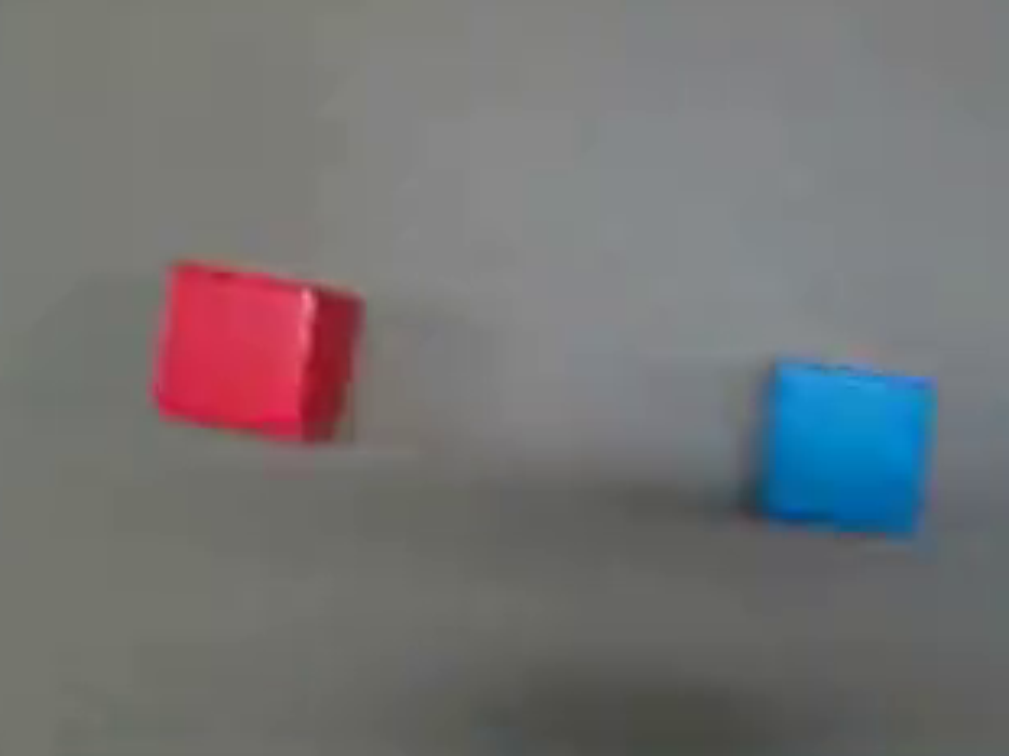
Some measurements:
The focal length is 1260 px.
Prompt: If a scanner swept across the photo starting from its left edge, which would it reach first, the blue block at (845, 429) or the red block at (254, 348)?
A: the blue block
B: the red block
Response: B

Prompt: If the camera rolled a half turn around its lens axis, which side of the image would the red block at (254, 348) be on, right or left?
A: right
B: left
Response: A

